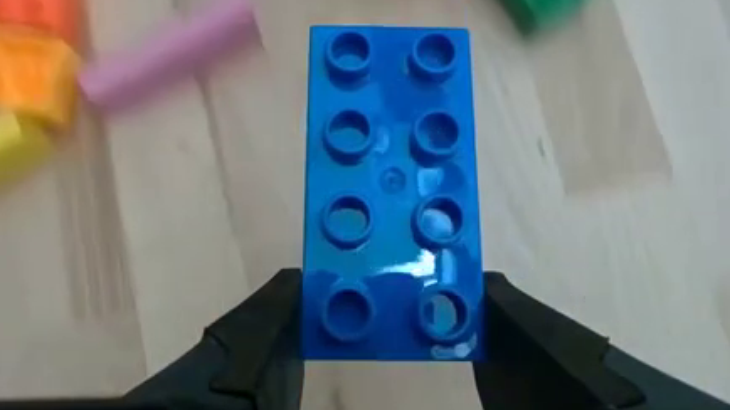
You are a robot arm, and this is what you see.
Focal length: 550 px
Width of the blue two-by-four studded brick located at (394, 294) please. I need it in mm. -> Around 31 millimeters
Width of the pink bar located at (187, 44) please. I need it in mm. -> Around 21 millimeters
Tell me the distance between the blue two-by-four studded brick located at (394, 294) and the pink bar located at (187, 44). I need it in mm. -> Around 167 millimeters
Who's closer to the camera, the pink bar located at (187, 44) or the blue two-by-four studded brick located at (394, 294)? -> The blue two-by-four studded brick
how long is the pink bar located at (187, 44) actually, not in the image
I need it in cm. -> Around 7.5 centimeters
